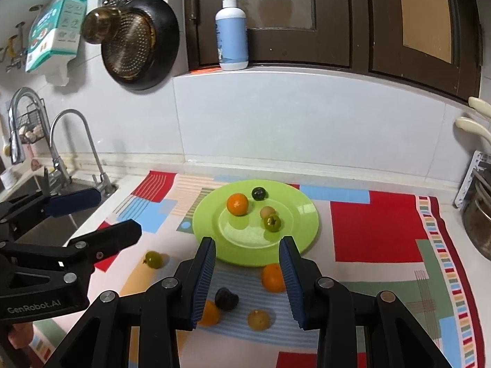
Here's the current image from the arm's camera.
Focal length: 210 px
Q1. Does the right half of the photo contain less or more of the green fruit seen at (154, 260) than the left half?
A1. less

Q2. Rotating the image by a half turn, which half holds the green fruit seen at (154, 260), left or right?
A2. right

